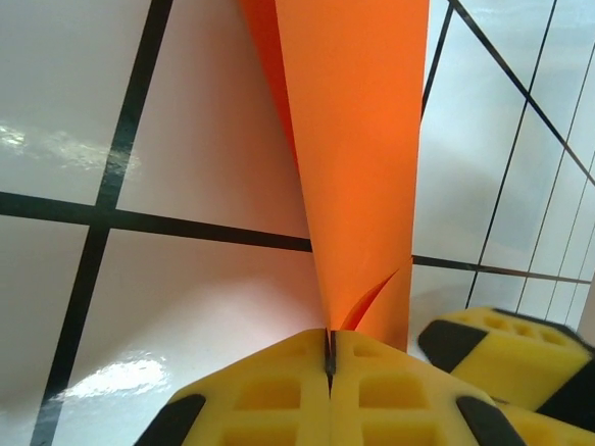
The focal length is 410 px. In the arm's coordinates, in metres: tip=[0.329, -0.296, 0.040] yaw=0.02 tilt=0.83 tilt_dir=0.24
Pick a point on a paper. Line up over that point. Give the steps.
Paper: pixel (357, 140)
Where the gripper would land: (252, 304)
Offset right in the picture ≈ 0.040 m
Offset up in the picture ≈ 0.042 m
Picture right, in the arm's axes = (cos(yaw), sin(yaw)) = (cos(0.02), sin(0.02)) = (1.000, 0.020)
Picture up, in the arm's axes = (-sin(yaw), cos(yaw)) = (-0.020, 1.000)
Move = offset right × picture right + offset up × picture up = 0.040 × (1.000, 0.020) + 0.042 × (-0.020, 1.000) = (0.039, 0.043) m
Target = tip + move = (0.329, -0.296) + (0.039, 0.043) = (0.368, -0.253) m
Length of the move = √(0.039² + 0.043²) = 0.058 m
Lined up before the move (within 0.02 m)? 0.058 ≥ 0.02, so no
